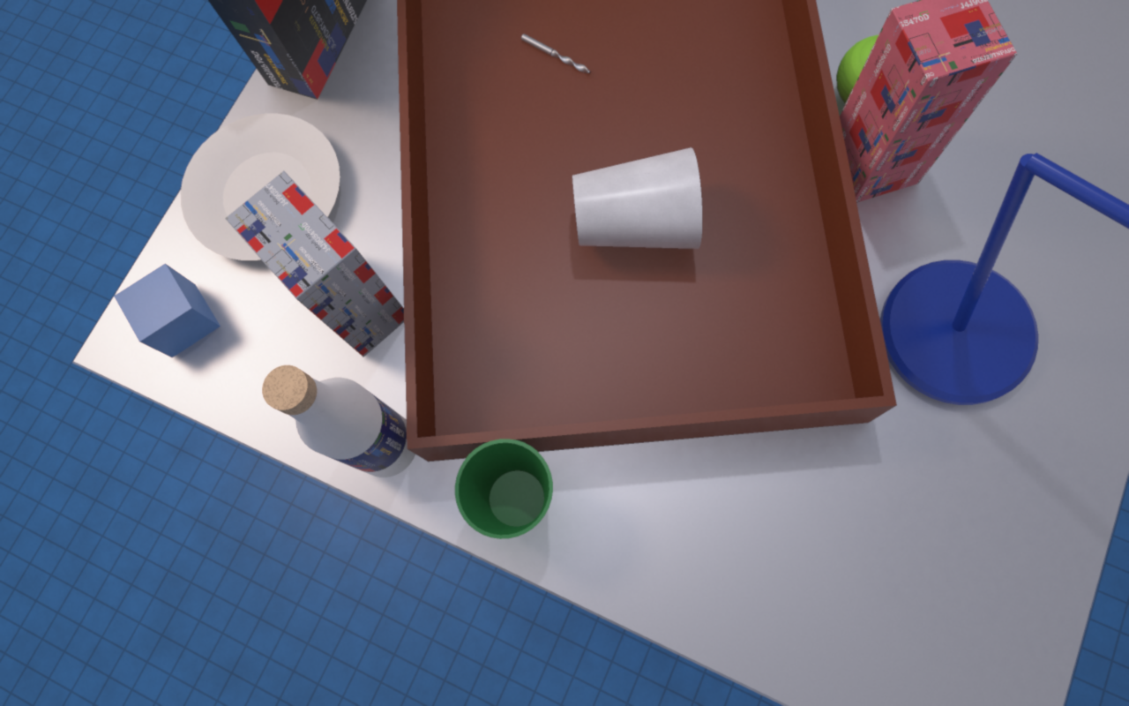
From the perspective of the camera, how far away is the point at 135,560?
153.3cm

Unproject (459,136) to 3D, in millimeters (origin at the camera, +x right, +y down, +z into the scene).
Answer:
(-108, -223, 812)

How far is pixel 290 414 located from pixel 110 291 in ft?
4.683

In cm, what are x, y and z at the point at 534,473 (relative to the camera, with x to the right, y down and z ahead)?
(-2.7, 10.6, 69.8)

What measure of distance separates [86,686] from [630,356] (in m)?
1.354

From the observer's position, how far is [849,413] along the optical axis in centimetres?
65.5

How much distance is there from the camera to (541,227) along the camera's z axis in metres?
0.779

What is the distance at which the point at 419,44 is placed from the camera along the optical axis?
82.7cm

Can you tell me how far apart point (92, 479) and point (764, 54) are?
4.901ft

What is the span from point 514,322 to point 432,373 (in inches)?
3.58

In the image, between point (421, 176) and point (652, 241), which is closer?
point (652, 241)

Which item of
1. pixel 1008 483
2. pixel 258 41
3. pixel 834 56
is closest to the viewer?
pixel 1008 483

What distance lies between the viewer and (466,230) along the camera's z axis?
783 millimetres

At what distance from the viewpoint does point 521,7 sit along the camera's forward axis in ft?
2.791

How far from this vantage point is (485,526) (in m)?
0.641

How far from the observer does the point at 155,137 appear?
1793mm

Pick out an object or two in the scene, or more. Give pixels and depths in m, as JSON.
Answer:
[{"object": "cup", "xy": [641, 203], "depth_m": 0.690}, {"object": "bottle", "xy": [340, 420], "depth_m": 0.567}]

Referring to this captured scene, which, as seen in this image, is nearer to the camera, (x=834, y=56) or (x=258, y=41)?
(x=258, y=41)
